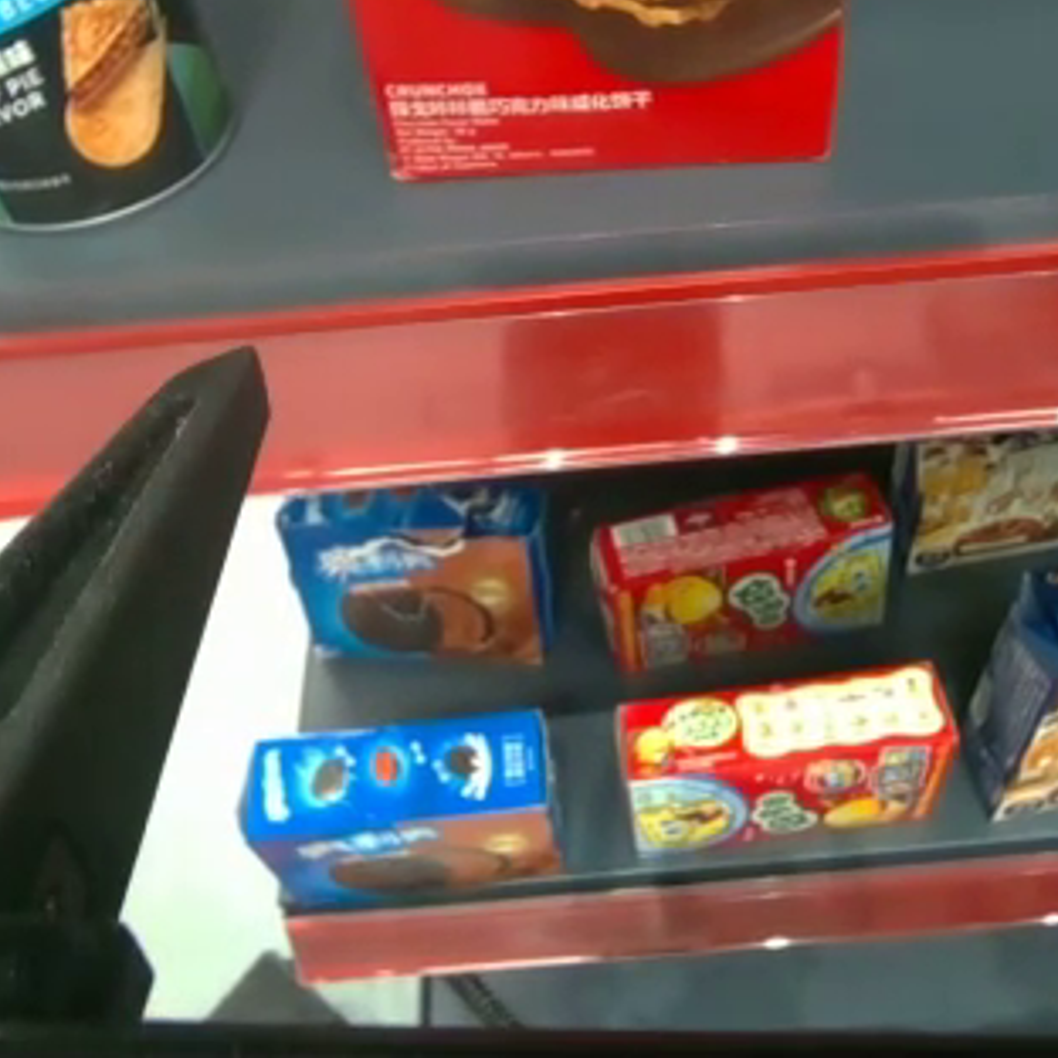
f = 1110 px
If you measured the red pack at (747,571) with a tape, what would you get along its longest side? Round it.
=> Around 0.15 m
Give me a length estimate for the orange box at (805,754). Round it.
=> Around 0.14 m
